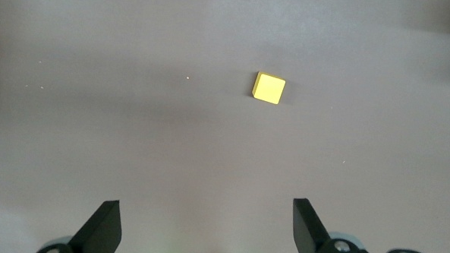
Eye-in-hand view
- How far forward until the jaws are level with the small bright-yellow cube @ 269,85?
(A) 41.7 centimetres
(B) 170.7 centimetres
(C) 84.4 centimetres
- A
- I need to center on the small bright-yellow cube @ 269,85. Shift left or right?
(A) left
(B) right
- B
